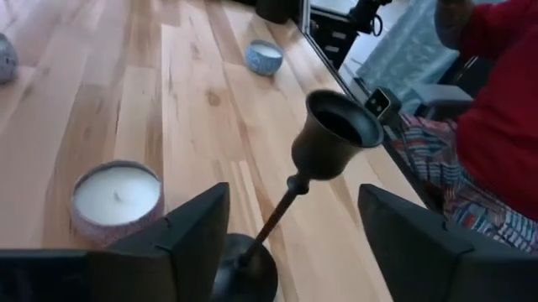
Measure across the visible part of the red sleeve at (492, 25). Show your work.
True span ~ 11.4 cm
Edges: (471, 15), (514, 36)
Span in the image = sqrt((514 - 471)**2 + (36 - 15)**2) = 48 px
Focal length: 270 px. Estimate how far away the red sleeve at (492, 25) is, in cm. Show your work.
Distance = focal length * true span / span in the image = 270 * 11.4 / 48 = 64.1 cm
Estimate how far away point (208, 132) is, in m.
0.324
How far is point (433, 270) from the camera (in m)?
0.066
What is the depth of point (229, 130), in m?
0.339
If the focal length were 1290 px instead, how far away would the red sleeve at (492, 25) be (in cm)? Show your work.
Distance = focal length * true span / span in the image = 1290 * 11.4 / 48 = 306.4 cm
